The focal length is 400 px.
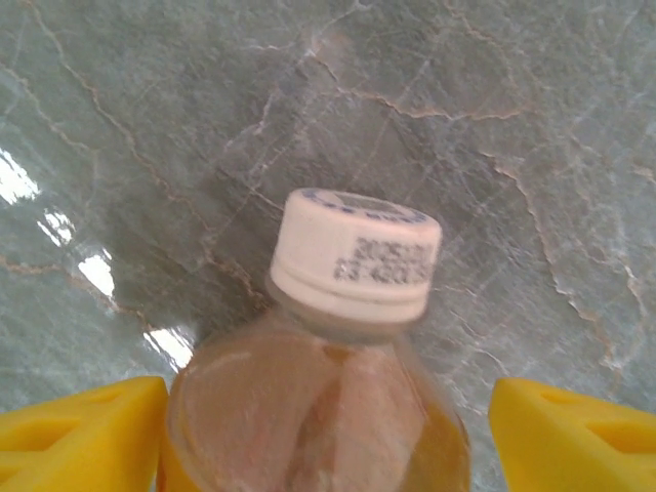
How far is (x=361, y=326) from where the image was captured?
8.7 centimetres

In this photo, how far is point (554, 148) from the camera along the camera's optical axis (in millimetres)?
115

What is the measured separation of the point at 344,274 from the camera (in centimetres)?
8.3

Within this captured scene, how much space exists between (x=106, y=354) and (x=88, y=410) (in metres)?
0.041

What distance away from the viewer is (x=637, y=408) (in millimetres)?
157

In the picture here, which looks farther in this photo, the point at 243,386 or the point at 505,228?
the point at 505,228

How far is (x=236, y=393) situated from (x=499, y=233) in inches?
3.47

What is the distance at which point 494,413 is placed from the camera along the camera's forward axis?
0.092 meters

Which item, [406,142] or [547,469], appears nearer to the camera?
[547,469]

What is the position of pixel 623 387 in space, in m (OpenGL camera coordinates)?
(0.115, -0.054, -0.152)

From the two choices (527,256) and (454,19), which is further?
(527,256)

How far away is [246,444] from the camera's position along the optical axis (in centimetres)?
7.3

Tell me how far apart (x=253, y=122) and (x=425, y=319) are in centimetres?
7.5

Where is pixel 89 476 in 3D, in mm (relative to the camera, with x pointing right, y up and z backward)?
(-38, -38, -65)

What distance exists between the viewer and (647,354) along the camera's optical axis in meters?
0.149

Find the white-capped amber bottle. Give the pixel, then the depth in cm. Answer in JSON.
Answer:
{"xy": [349, 267], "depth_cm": 8.3}

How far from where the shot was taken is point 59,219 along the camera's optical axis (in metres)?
0.097

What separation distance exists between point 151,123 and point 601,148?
12.4 centimetres
